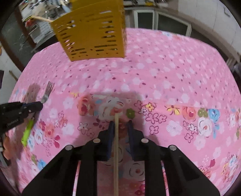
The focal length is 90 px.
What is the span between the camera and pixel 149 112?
0.128 metres

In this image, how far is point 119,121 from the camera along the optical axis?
128mm

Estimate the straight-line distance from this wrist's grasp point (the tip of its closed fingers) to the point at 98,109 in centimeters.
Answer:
4.2

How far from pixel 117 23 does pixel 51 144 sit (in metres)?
0.242

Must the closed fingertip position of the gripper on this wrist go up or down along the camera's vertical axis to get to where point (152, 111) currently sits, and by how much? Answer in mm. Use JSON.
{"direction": "up", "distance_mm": 18}

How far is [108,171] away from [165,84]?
16.2cm

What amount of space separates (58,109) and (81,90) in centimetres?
6.1

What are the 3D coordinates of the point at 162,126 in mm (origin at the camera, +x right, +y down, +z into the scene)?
(58, 38, 117)

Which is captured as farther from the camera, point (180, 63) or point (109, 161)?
point (180, 63)

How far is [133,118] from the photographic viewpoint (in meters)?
0.127

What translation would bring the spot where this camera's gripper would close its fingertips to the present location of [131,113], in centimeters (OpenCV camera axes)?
(1.3, -1.6, 0.1)

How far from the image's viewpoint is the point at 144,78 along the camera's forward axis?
0.512 feet

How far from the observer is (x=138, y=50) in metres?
0.196

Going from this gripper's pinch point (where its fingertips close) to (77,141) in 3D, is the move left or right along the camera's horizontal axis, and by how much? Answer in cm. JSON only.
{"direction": "left", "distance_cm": 6.6}

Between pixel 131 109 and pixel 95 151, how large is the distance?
83mm

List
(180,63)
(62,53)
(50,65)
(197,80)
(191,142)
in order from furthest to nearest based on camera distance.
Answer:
1. (62,53)
2. (50,65)
3. (180,63)
4. (197,80)
5. (191,142)

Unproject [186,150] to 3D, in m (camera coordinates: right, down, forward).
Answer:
(0.095, 0.075, 0.093)

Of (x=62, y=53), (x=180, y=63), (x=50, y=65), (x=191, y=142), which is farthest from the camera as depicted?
(x=62, y=53)

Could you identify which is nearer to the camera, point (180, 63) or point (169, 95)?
point (169, 95)

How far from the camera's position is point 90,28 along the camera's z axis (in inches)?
5.20

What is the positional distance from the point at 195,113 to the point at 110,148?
14.1cm

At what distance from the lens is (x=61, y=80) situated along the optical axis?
182 mm

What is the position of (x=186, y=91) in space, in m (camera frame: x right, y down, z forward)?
(0.117, -0.014, 0.136)

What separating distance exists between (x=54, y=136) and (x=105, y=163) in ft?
0.329

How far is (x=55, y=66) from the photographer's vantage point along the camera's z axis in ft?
0.701

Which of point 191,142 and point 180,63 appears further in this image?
point 180,63

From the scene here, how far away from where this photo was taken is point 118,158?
4.10 inches
